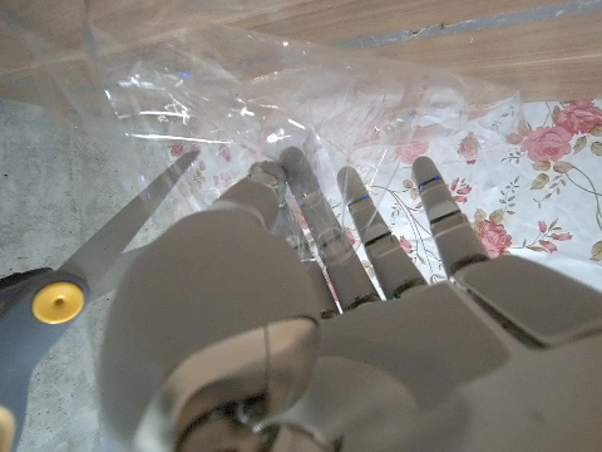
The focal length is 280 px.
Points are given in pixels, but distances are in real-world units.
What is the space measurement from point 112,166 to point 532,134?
3.376 ft

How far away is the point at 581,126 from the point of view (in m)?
0.386

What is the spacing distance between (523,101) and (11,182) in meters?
1.047

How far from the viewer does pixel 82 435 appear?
886 mm

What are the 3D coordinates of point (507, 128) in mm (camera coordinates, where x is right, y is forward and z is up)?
(343, 439, 148)

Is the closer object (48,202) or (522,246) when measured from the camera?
(522,246)

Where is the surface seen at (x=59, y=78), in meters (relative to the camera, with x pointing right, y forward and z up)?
(-0.374, 0.476, 0.211)

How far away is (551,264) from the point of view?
420 mm

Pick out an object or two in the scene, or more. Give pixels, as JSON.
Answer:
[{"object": "cling film", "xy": [304, 107]}]

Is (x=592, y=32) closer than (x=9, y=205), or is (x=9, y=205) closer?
(x=592, y=32)

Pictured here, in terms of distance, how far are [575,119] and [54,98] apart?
0.965m

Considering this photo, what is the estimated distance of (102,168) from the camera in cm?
85.4

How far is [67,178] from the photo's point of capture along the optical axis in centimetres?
79.1

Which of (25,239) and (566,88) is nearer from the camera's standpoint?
(566,88)

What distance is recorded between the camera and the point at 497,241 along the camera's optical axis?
1.509 ft

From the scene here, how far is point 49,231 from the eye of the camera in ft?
2.532

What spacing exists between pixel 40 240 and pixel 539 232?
3.582ft

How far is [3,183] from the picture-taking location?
693mm
